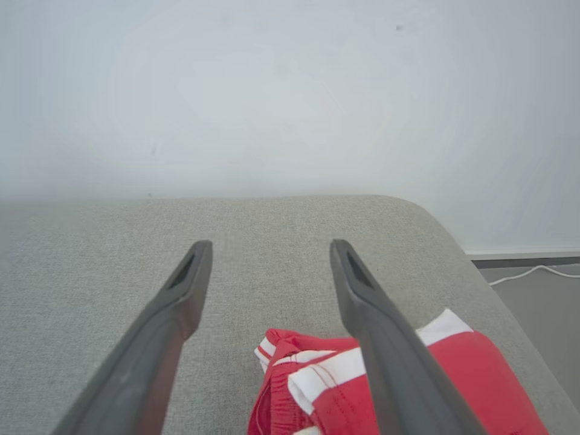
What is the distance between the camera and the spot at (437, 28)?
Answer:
Approximately 40.9 centimeters
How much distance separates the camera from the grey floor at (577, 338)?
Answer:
Approximately 70.6 centimeters
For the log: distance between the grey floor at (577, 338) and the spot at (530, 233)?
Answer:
Approximately 27.1 centimeters
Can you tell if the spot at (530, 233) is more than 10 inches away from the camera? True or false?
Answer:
True
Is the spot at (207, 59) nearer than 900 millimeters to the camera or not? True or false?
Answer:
True
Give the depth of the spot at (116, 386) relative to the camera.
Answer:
Approximately 5.7 centimeters
